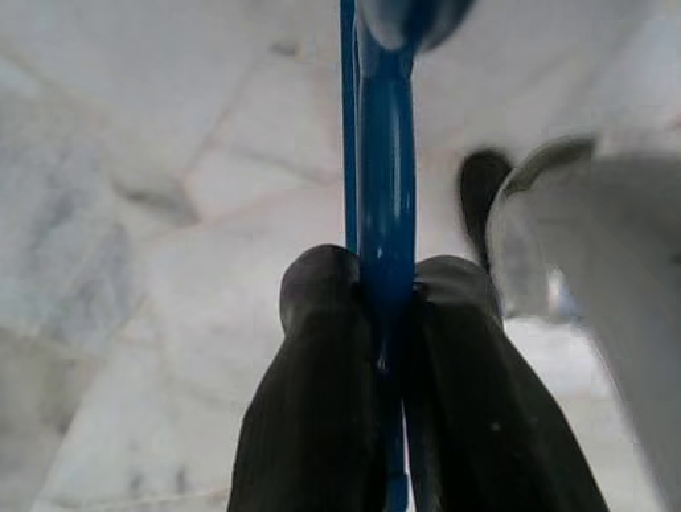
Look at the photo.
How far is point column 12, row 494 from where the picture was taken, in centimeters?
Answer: I'd estimate 81.2cm.
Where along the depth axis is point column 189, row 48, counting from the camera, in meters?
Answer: 0.623m, roughly.
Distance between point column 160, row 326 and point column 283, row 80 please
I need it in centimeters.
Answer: approx 35.5cm
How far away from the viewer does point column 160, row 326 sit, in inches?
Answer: Looks like 27.9in.
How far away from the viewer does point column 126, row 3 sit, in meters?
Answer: About 0.623m from the camera.
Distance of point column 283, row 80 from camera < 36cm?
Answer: No
